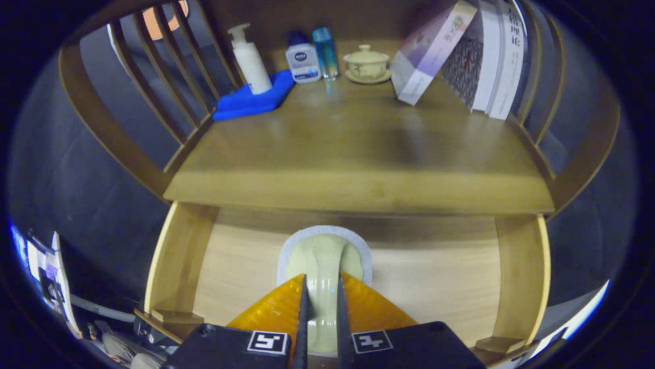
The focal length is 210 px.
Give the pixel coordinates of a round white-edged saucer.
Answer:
(356,244)

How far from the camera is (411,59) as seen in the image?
0.821 feet

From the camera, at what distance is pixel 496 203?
0.534ft

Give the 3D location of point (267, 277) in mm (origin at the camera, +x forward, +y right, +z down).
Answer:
(271, -86, 153)

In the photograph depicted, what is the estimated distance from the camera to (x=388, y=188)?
0.20 metres

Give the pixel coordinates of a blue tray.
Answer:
[251,102]

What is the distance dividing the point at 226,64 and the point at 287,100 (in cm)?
20.2

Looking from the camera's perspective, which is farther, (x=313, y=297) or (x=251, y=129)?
(x=251, y=129)

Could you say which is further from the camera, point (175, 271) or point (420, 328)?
point (175, 271)

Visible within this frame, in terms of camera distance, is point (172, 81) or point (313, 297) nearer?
point (313, 297)

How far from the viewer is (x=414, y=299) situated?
0.718 ft

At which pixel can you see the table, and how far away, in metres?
[356, 148], 0.239 metres

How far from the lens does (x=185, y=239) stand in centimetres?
26.5

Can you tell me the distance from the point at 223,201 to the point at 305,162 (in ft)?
0.35

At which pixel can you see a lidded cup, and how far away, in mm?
[366,61], 295 mm

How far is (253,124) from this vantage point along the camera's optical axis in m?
0.32

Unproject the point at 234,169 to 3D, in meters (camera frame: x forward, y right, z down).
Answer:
(0.252, -0.118, -0.022)

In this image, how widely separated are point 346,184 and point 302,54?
1.019ft

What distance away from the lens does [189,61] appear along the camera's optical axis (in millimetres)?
254

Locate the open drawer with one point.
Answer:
(422,280)

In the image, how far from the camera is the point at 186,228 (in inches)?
10.63

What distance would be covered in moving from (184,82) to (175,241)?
30.2cm

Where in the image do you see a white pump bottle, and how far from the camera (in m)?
(249, 59), 0.304 m
